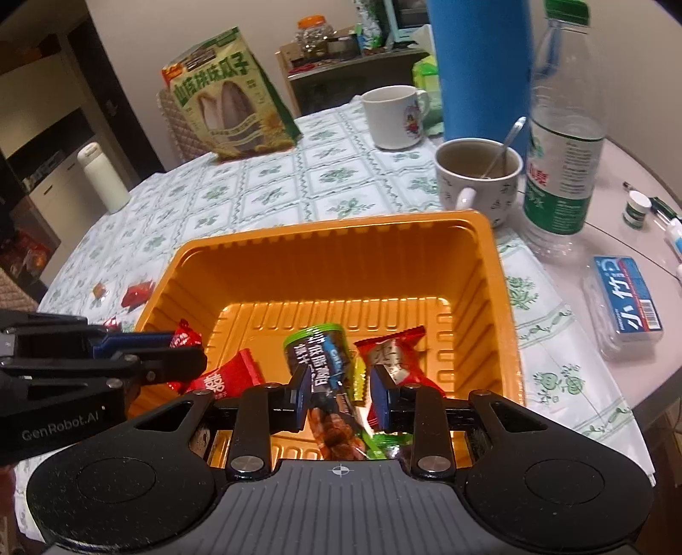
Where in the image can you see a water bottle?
(563, 141)

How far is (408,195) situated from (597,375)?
0.886 ft

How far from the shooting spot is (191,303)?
0.273 meters

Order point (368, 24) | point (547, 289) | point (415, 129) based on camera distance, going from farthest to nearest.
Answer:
point (368, 24), point (415, 129), point (547, 289)

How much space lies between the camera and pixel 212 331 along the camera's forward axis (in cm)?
28.7

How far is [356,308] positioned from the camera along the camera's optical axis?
0.266 m

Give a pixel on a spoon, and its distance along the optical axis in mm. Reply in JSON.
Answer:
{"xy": [505, 146], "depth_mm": 257}

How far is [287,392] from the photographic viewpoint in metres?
0.098

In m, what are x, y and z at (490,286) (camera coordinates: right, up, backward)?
(0.087, 0.005, -0.170)

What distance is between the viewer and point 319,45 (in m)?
0.910

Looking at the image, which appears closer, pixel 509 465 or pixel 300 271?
pixel 509 465

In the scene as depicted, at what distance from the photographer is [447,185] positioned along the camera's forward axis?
260 millimetres

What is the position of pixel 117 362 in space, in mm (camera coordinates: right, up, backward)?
(-95, -29, -111)

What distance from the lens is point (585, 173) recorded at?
16.9 cm

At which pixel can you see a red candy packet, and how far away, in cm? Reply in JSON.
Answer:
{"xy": [394, 354], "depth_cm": 19.7}

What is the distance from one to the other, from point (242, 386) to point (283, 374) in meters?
0.035

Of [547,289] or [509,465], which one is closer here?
[509,465]

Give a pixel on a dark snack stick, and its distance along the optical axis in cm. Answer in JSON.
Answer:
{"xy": [326, 363], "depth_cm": 20.8}

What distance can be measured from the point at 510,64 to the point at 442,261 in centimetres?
24.6

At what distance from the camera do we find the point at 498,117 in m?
0.290

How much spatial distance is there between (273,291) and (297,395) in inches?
7.72

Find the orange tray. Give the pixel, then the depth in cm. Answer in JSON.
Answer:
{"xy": [490, 273], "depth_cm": 17.5}

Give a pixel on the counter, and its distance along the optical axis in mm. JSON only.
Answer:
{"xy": [264, 184], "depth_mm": 458}
